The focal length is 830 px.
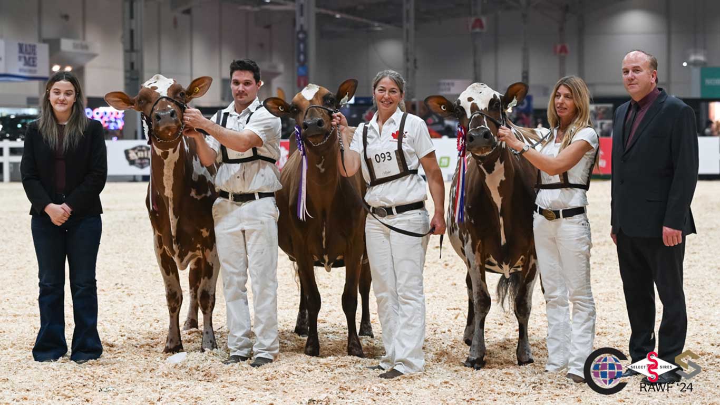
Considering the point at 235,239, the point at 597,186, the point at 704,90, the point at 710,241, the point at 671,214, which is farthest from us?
the point at 704,90

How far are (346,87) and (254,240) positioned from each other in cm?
123

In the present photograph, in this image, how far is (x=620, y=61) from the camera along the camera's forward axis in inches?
1535

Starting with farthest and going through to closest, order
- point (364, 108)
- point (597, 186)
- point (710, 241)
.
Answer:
point (364, 108) → point (597, 186) → point (710, 241)

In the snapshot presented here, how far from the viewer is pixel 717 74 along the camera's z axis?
119ft

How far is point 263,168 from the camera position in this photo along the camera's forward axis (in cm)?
554

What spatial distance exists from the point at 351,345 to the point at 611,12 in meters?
36.6

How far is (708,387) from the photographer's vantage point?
4.78 m

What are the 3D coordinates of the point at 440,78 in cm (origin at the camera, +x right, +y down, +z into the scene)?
(412, -633, 4231)

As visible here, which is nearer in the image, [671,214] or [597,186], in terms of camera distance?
[671,214]

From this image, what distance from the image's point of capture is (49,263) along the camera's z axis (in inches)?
216

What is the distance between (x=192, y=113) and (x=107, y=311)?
3.19 meters

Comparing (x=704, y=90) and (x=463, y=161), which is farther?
(x=704, y=90)

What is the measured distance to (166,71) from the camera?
33469 mm

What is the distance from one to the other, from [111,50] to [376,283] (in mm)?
28189

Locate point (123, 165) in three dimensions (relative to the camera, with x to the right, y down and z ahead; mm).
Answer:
(-6268, -983, 21969)

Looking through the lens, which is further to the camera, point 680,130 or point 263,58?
point 263,58

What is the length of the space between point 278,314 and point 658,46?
115 feet

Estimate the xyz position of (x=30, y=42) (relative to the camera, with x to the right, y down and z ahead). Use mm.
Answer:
(-10484, -5070, 26406)

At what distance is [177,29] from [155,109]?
99.5 feet

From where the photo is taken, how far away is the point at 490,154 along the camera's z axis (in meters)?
5.46

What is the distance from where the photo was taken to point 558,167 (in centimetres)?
481

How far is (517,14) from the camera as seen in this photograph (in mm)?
41219
